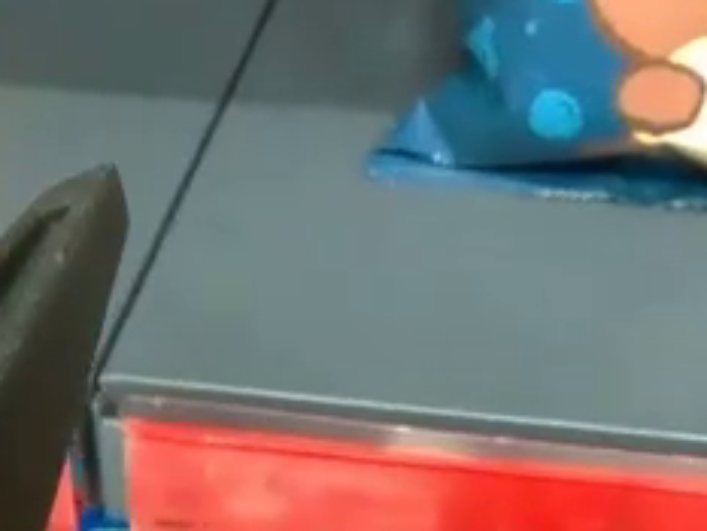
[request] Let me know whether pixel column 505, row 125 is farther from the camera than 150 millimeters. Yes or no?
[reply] Yes
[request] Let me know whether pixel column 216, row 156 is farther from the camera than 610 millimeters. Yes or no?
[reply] No
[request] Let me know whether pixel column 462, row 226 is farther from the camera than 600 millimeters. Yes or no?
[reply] No
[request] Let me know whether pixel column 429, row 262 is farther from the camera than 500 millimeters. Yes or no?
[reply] No
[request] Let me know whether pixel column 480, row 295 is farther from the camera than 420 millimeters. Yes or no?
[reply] No
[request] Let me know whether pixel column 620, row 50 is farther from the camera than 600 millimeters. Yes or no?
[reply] No
